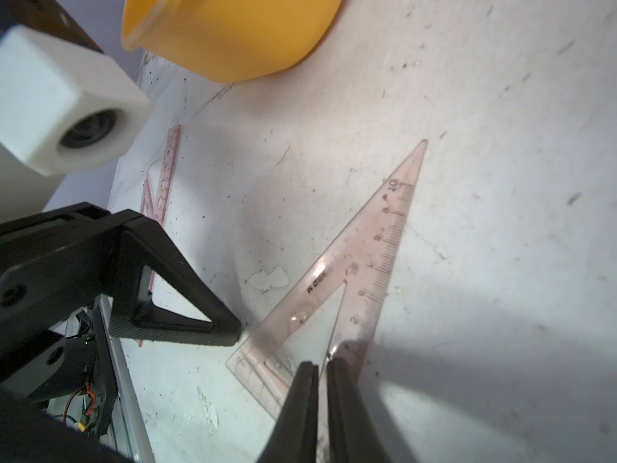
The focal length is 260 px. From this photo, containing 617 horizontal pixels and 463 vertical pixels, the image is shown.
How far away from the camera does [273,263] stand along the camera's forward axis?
5.47 inches

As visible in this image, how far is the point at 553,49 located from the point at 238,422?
192 mm

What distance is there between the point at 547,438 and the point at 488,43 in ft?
0.339

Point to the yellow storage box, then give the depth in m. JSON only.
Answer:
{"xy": [235, 39], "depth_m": 0.121}

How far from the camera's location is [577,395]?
0.189 ft

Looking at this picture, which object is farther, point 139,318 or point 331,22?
point 139,318

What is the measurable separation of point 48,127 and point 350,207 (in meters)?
0.099

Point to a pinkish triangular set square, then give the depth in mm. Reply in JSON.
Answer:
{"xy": [380, 247], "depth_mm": 97}

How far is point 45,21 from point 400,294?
0.136 meters

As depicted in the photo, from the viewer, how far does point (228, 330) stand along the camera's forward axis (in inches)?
5.81

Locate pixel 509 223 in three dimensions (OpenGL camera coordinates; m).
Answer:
(0.056, 0.002, -0.069)

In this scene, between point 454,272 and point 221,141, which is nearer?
point 454,272

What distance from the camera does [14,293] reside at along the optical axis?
0.361ft

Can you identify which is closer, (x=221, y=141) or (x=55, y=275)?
(x=55, y=275)

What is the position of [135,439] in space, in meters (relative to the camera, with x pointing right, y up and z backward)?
(-0.158, -0.177, -0.247)

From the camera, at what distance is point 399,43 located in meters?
0.100

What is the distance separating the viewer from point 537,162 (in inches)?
2.62

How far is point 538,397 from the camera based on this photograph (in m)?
0.062

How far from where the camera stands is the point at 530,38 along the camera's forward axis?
0.232 ft
